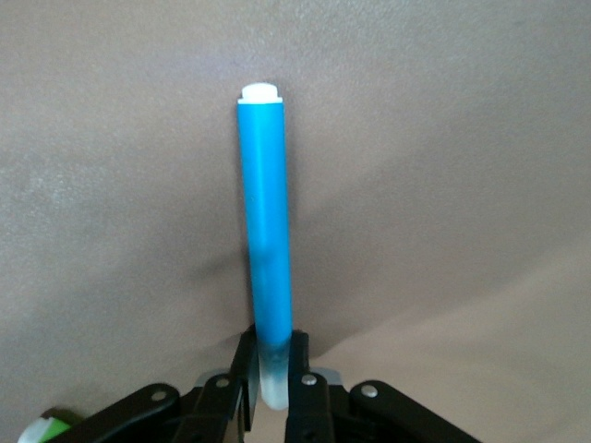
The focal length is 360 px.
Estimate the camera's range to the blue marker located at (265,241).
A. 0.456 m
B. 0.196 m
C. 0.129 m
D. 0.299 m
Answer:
C
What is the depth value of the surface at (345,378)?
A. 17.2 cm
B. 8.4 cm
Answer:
A
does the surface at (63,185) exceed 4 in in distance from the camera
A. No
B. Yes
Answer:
B
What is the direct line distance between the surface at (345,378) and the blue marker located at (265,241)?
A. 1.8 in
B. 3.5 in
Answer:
B
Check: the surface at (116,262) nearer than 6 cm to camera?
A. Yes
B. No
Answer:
B
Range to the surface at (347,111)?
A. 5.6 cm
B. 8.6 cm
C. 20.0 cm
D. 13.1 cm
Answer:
D
